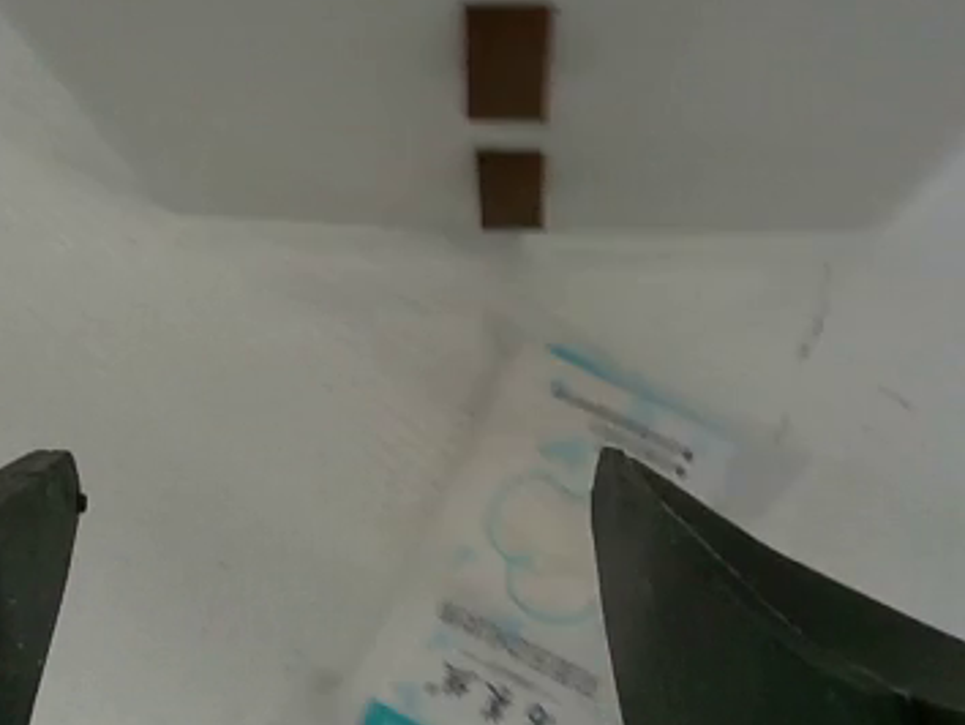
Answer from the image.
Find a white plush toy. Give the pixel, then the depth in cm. No white plush toy in view, so I can't say.
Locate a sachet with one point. [527, 620]
